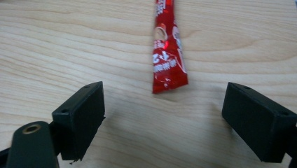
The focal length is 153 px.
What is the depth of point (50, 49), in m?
0.139
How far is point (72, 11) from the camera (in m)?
0.164
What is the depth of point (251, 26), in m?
0.139
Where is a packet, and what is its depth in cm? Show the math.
Pixel: (168, 59)
Edges: (153, 46), (181, 46)
Apparent size = 181 - 153 = 28 px
True size ≈ 2.2 cm
Distance = focal length * true size / apparent size = 153 * 2.2 / 28 = 12.0 cm
